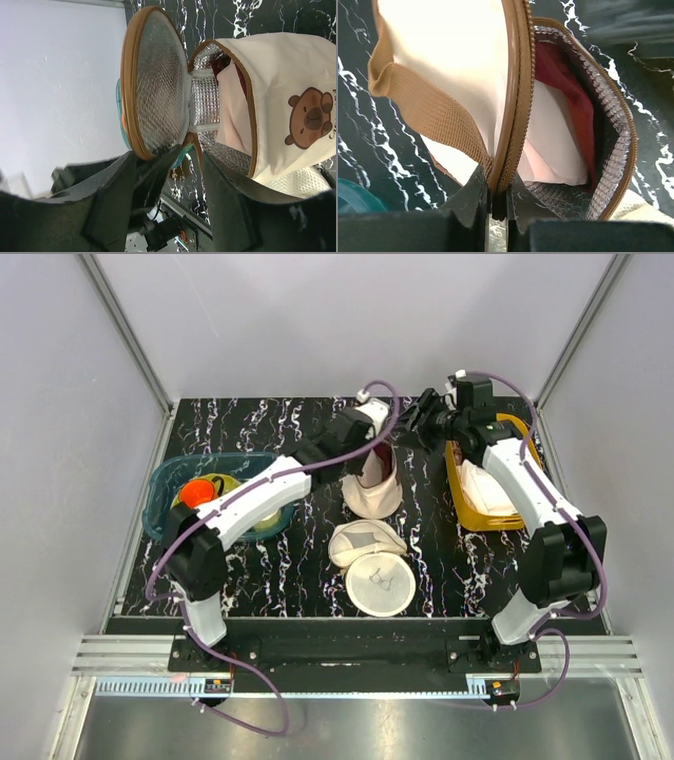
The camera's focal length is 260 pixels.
**Question:** If you measured from the camera, would the surface at (477, 202) or the pale bra at (555, 149) be closer?
**Answer:** The surface at (477, 202)

**Question:** Quick one: depth of the laundry bag at (449, 50)?
**Answer:** Approximately 0.126 metres

**Question:** hey which is further back, the surface at (344, 68) or the surface at (543, 248)
**Answer:** The surface at (344, 68)

